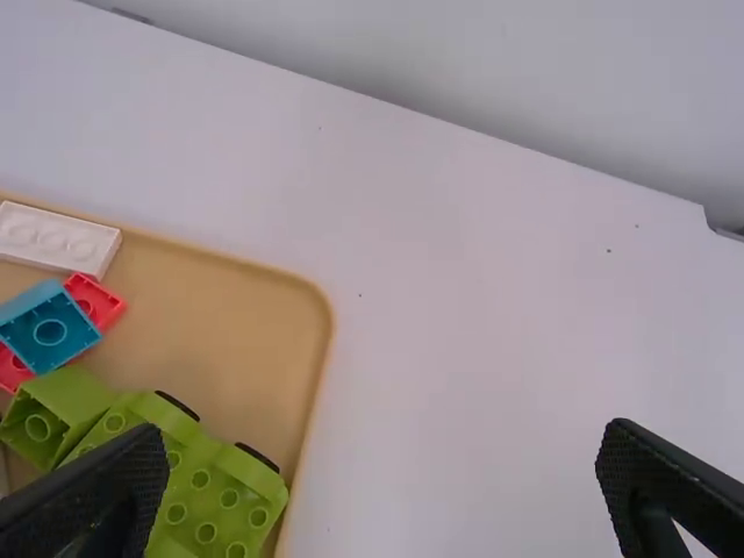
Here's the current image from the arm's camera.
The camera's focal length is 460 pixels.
As seen in the photo, from the gripper the white block near (56, 240) is off to the left.
With respect to the blue block near (49, 330), the fingertips show up on the right side of the frame.
The vertical direction in the picture that takes the blue block near (49, 330) to the white block near (56, 240) is up.
